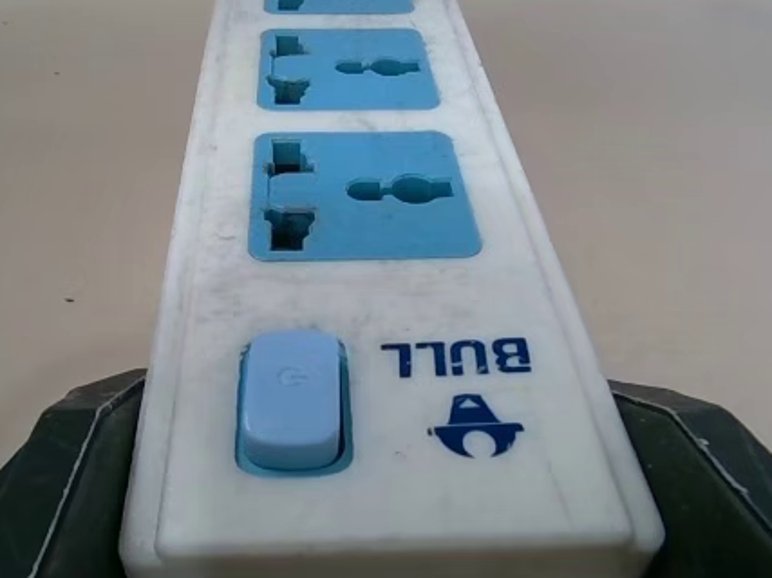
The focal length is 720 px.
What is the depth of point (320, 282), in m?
0.088
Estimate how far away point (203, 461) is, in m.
0.070
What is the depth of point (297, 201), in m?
0.099
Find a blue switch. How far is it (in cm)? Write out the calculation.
Location: (293, 400)
Endpoints: (239, 400), (346, 400)
Span in the image = 346 - 239 = 107 px
True span ~ 1.1 cm
Depth = focal length * true span / span in the image = 720 * 1.1 / 107 = 7.4 cm
